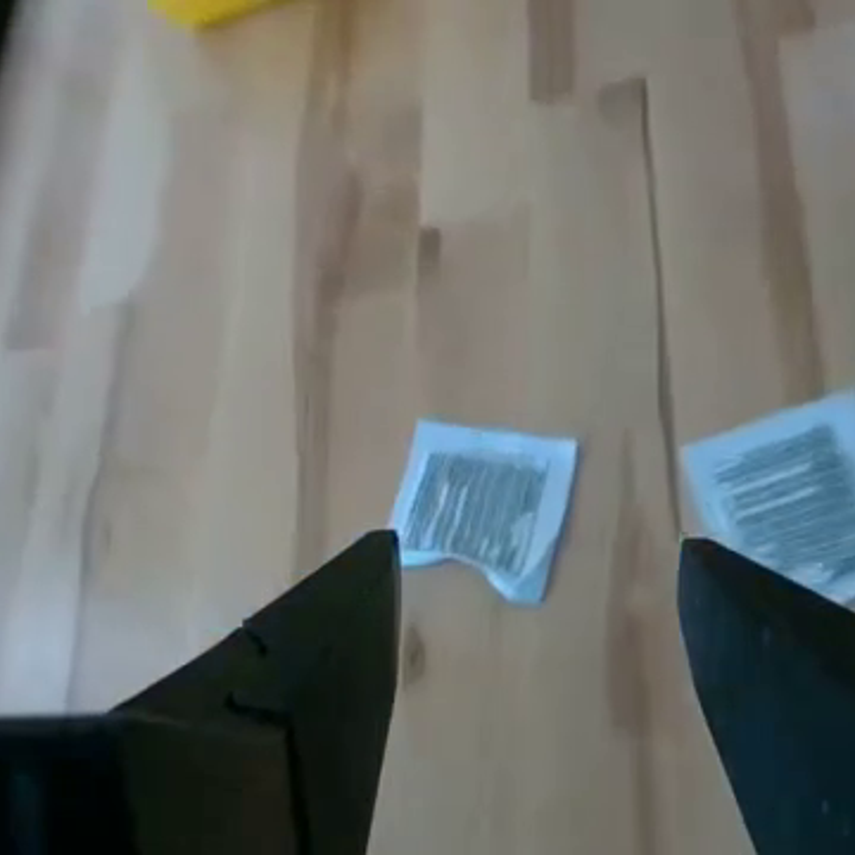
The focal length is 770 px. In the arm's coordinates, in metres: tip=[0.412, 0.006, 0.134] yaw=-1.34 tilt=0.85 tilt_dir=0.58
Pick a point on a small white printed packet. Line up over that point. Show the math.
Small white printed packet: pixel (483, 497)
Spot straight below the gripper: (671, 675)
Offset right in the picture ≈ -0.052 m
Offset up in the picture ≈ 0.057 m
Picture right, in the arm's axes = (cos(yaw), sin(yaw)) = (cos(-1.34), sin(-1.34)) = (0.229, -0.973)
Picture up, in the arm's axes = (-sin(yaw), cos(yaw)) = (0.973, 0.229)
Move = offset right × picture right + offset up × picture up = -0.052 × (0.229, -0.973) + 0.057 × (0.973, 0.229) = (0.044, 0.064) m
Target = tip + move = (0.412, 0.006) + (0.044, 0.064) = (0.456, 0.070) m
Distance to move = √(0.044² + 0.064²) = 0.078 m
Lined up to begin with (within 0.02 m)? 0.078 ≥ 0.02, so no
